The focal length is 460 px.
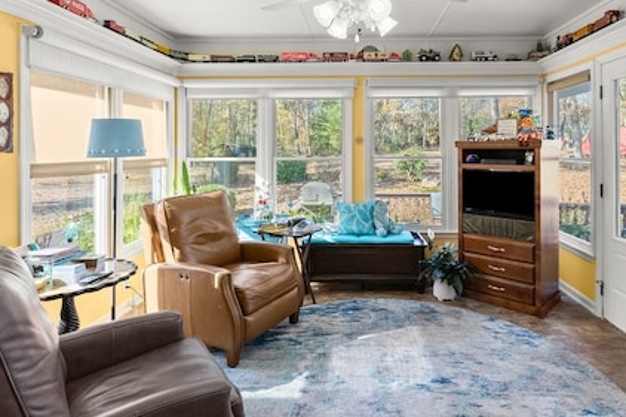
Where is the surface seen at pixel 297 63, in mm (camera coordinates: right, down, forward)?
(-143, -1443, 4528)

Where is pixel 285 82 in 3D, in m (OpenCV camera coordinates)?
(-0.26, -1.28, 4.65)

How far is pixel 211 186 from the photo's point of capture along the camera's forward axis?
16.4ft

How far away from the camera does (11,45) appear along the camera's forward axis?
2.72 meters

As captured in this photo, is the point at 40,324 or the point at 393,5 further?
the point at 393,5

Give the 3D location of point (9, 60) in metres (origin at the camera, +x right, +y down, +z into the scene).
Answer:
(-1.68, -0.84, 2.72)

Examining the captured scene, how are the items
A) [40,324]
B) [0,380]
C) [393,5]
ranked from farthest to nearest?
[393,5] > [40,324] > [0,380]

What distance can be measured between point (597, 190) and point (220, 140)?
3.58 metres

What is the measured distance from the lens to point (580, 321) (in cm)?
343

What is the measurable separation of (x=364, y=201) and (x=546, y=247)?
5.99ft

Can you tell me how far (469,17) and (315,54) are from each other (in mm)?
1537

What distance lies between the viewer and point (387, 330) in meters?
3.37

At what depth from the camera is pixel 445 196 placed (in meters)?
4.67

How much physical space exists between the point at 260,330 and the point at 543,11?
3.30 meters

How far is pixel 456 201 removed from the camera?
15.3 feet

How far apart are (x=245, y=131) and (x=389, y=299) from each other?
2.26 m

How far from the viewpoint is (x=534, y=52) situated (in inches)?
168

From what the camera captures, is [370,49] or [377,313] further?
[370,49]

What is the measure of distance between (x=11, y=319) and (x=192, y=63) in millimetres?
3807

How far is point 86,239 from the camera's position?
368 centimetres

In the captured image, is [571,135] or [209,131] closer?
[571,135]

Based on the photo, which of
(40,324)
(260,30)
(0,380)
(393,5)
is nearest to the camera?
(0,380)

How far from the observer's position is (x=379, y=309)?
12.6 ft
